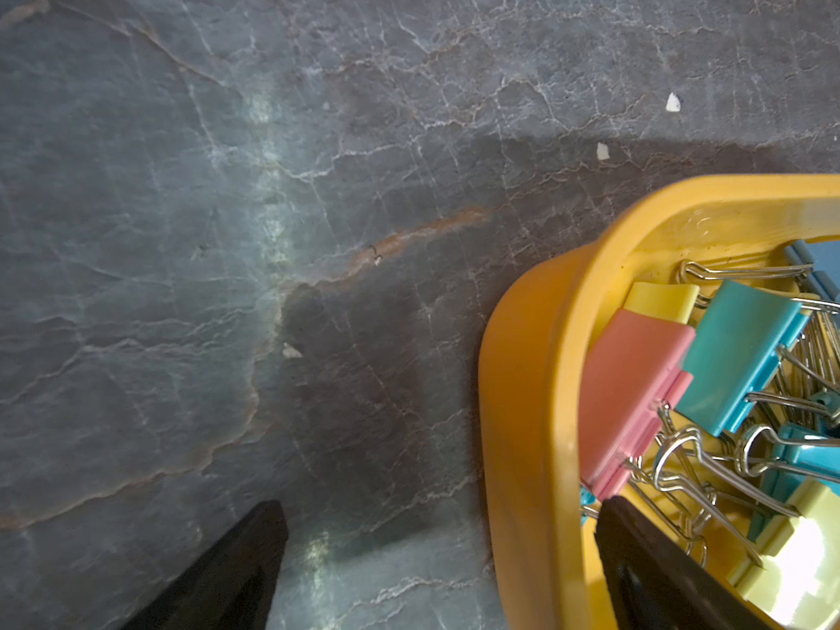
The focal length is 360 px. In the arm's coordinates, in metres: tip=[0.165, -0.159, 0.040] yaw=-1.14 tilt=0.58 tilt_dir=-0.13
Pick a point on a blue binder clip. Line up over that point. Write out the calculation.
Blue binder clip: at (753, 322)
Going straight down, the gripper lands at: (411, 464)
Gap right in the image ≈ 0.116 m
Gap up in the image ≈ 0.048 m
Image right, in the arm's axes = (cos(yaw), sin(yaw)) = (cos(-1.14), sin(-1.14)) = (0.418, -0.909)
Image up, in the arm's axes = (-sin(yaw), cos(yaw)) = (0.909, 0.418)
Move = gap right × image right + gap up × image up = 0.116 × (0.418, -0.909) + 0.048 × (0.909, 0.418) = (0.092, -0.085) m
New position = tip + move = (0.165, -0.159) + (0.092, -0.085) = (0.257, -0.244) m
Length of the move = √(0.092² + (-0.085)²) = 0.125 m
Lined up to begin with (within 0.02 m)? 0.125 ≥ 0.02, so no
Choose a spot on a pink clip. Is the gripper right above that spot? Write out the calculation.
Pink clip: at (633, 375)
Going straight down, the gripper lands at: (411, 464)
Gap right in the image ≈ 0.067 m
Gap up in the image ≈ 0.032 m
Image right, in the arm's axes = (cos(yaw), sin(yaw)) = (cos(-1.14), sin(-1.14)) = (0.418, -0.909)
Image up, in the arm's axes = (-sin(yaw), cos(yaw)) = (0.909, 0.418)
Move = gap right × image right + gap up × image up = 0.067 × (0.418, -0.909) + 0.032 × (0.909, 0.418) = (0.057, -0.048) m
New position = tip + move = (0.165, -0.159) + (0.057, -0.048) = (0.222, -0.207) m
Length of the move = √(0.057² + (-0.048)²) = 0.075 m
Lined up (within 0.02 m)? 0.075 ≥ 0.02, so no
